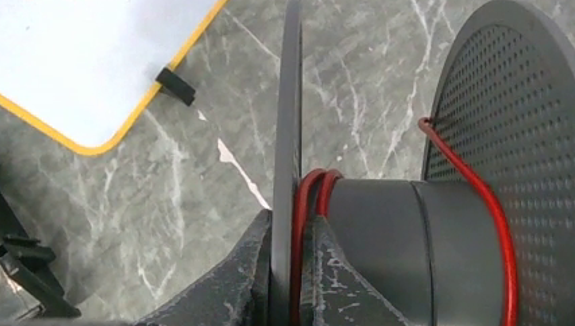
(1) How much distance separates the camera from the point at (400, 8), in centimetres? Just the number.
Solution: 49.3
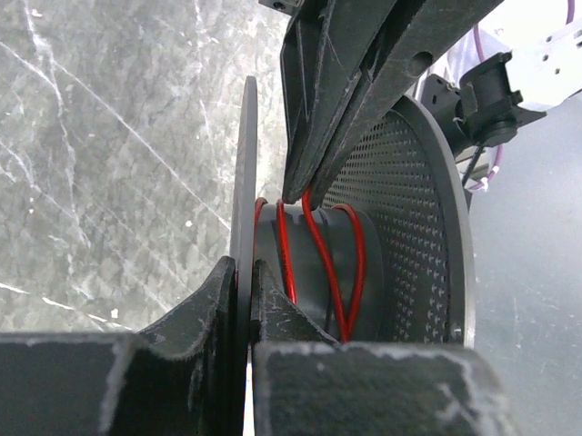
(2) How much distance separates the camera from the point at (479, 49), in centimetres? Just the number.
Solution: 65.8
